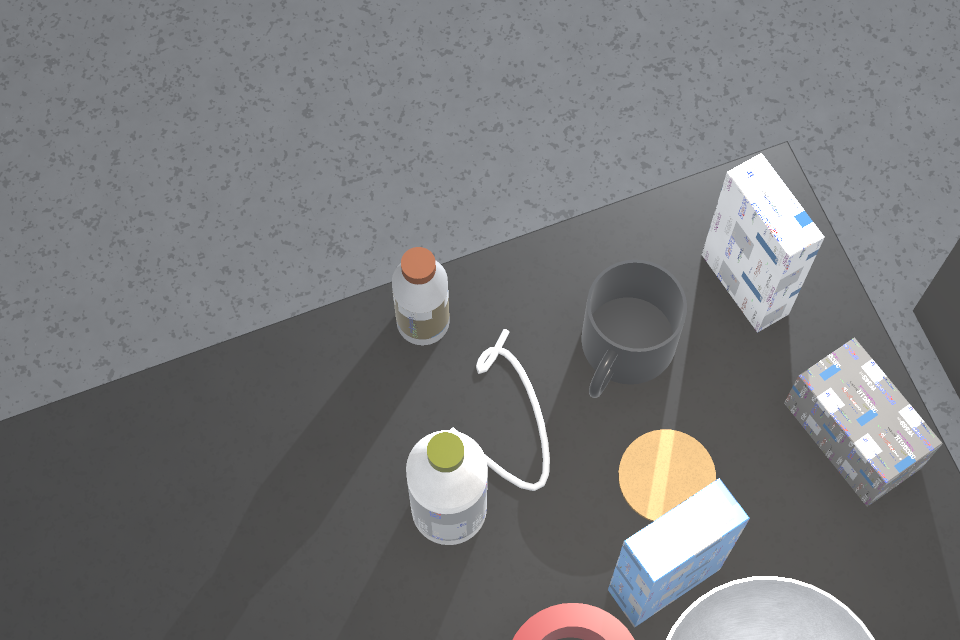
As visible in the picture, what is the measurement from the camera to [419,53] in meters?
2.539

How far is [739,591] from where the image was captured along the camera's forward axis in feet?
4.532

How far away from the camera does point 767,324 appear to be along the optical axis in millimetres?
1523

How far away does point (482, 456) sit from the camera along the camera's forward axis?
135.4 centimetres

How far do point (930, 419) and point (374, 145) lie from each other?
1190 millimetres

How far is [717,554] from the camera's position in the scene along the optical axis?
53.13 inches

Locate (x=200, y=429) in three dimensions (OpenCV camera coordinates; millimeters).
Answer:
(-255, 100, 1493)

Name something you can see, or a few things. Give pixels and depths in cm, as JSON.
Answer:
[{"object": "coaster", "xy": [663, 472], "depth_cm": 147.4}]

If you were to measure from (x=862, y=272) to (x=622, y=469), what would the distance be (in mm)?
1042

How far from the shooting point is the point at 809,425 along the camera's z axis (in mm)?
1478

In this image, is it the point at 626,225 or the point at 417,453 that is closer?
the point at 417,453

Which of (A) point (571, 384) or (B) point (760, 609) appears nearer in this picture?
(B) point (760, 609)

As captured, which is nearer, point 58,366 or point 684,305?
point 684,305

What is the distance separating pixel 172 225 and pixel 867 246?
1.028 meters

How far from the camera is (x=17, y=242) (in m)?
2.417

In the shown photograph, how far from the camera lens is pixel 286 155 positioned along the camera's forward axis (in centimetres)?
247.2

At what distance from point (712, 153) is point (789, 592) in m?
1.197

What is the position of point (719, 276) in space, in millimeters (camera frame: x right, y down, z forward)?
(226, -41, 1544)
